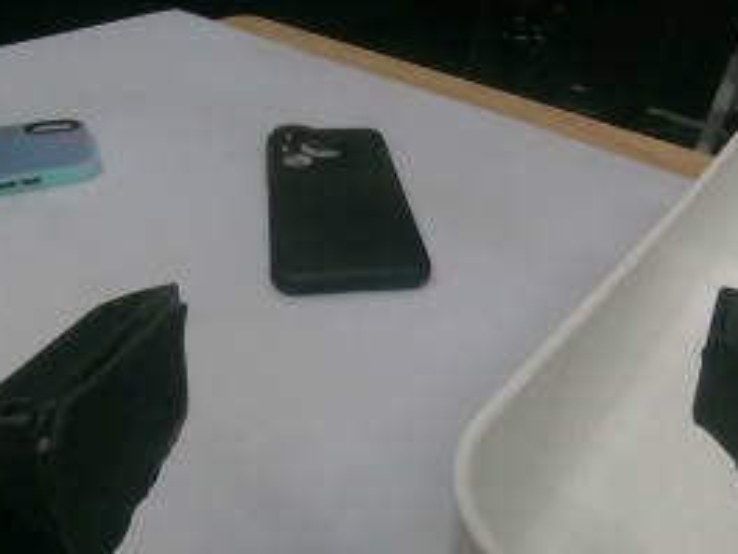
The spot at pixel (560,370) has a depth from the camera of 13.7 centimetres.
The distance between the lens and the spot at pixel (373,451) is 21.9 centimetres.
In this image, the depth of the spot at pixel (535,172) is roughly 39.4 centimetres.
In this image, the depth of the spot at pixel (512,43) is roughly 174.4 centimetres.
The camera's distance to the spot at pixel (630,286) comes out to 16.3 centimetres.
